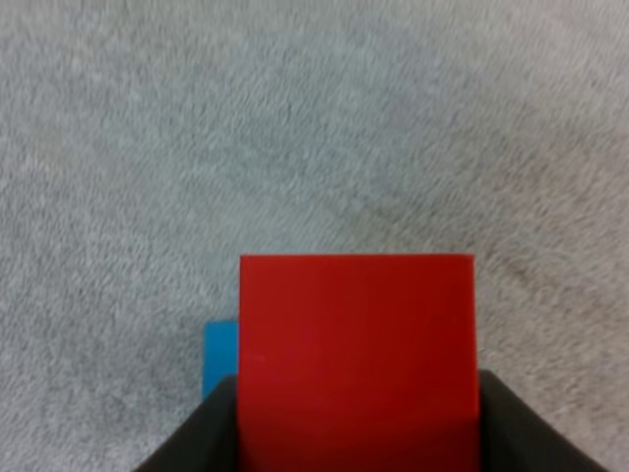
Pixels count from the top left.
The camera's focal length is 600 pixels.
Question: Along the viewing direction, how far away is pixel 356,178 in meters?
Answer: 0.249m

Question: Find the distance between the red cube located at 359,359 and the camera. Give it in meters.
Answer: 0.095m

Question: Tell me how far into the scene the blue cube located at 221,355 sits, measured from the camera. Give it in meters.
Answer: 0.190m

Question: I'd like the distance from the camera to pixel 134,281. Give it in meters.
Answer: 0.233m

